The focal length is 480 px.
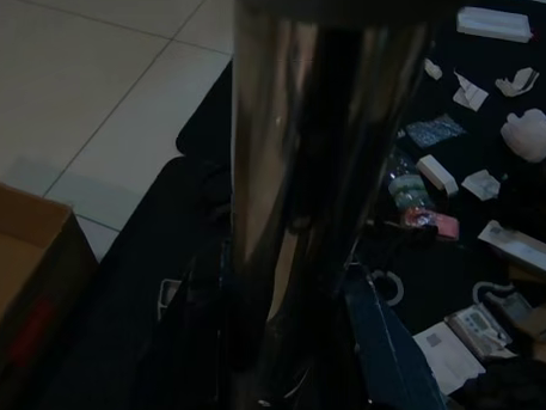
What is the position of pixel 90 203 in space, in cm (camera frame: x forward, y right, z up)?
(86.9, -33.3, 0.1)

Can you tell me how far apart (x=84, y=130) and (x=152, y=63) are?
241 mm

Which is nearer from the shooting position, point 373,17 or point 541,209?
point 373,17

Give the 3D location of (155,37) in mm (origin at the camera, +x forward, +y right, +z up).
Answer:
(1152, -281, 402)

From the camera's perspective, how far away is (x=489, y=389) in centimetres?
70.1

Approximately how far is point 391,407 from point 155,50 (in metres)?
1.167

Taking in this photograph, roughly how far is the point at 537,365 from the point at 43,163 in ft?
2.991

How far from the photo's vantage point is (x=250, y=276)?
72mm

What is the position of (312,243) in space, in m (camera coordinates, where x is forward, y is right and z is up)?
(0.066, 0.005, -0.005)

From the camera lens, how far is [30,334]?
25.16 inches

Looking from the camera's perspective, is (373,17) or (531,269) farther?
(531,269)

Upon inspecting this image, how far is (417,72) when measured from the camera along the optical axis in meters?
0.062

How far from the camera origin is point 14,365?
2.057 ft

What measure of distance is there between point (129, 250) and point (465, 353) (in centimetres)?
55.5

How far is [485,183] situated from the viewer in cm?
93.1

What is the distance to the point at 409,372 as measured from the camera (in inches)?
2.71

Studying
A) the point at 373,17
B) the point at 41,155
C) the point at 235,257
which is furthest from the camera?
the point at 41,155

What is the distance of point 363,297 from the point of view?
8.0cm

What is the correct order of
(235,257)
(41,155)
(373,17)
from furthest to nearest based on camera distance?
(41,155) → (235,257) → (373,17)

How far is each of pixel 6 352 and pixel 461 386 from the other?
24.70 inches

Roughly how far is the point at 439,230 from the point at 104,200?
60.3 cm

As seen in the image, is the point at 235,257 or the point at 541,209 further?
the point at 541,209

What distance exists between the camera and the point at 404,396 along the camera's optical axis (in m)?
0.065
